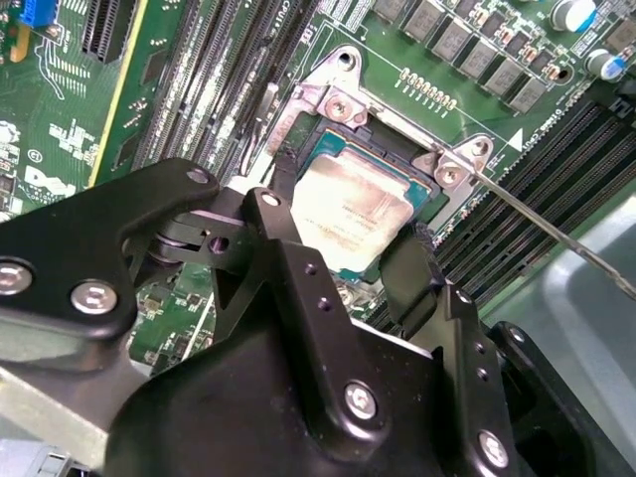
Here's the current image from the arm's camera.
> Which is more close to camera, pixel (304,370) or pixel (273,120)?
Pixel (304,370).
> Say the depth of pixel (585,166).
~13.9 cm.
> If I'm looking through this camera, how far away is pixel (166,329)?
~20.1 cm.
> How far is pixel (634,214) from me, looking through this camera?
~15.0 cm.
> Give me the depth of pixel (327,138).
~13.3 cm.
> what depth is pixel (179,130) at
~13.6 cm.
